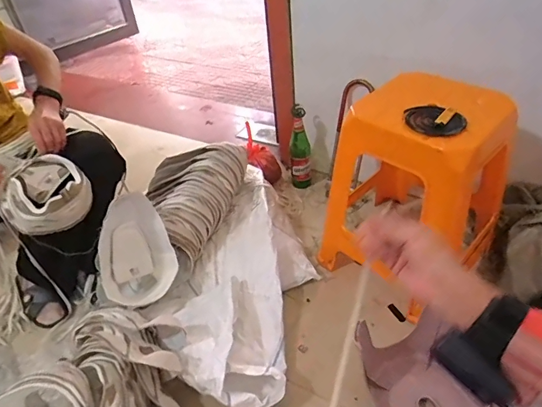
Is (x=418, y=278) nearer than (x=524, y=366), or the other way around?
(x=524, y=366)

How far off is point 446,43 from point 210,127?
115.6 centimetres

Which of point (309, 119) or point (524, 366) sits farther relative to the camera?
point (309, 119)

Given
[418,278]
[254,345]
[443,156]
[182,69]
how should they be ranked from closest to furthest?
[418,278]
[443,156]
[254,345]
[182,69]

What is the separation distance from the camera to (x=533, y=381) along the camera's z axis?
0.343m

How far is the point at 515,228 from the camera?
1.077 metres

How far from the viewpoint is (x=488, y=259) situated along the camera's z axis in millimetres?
1106

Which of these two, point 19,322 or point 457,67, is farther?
point 457,67

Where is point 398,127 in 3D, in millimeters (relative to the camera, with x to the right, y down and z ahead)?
(260, -154, 811)

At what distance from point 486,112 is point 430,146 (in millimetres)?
298

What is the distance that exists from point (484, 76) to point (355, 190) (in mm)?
551

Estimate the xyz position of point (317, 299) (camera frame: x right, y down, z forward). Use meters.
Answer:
(0.124, 0.254, 1.073)

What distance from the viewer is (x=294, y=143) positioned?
1.371 meters

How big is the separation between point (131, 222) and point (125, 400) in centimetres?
38.3

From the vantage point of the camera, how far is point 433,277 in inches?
16.04

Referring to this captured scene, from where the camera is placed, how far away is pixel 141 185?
159.0 cm

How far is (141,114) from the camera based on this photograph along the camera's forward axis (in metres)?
2.171

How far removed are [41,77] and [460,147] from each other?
102.0cm

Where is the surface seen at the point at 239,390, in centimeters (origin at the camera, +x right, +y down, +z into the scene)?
(-6.5, 39.8, 87.0)

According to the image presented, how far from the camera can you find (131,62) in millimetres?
2647

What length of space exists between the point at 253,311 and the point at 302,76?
0.765 m

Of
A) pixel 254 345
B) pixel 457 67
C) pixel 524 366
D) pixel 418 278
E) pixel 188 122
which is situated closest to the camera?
pixel 524 366

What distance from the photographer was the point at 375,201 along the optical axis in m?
1.405
